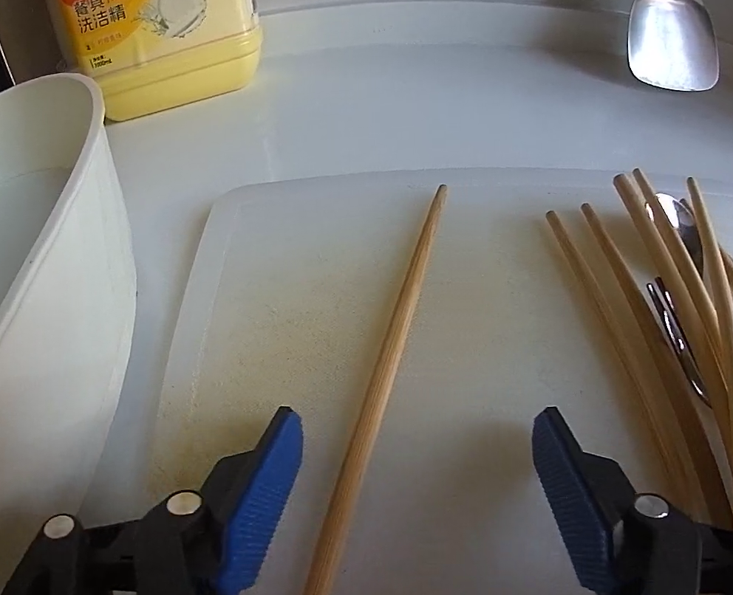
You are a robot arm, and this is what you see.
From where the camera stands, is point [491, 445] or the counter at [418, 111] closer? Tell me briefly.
Looks like point [491, 445].
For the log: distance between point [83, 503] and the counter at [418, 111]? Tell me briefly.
About 26.0 cm, straight-line.
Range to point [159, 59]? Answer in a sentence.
It's about 25.6 cm away.
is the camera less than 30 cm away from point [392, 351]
Yes.
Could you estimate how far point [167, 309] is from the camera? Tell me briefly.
About 17.3 cm.
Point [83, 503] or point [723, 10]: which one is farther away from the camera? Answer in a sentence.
Point [723, 10] lies farther out.
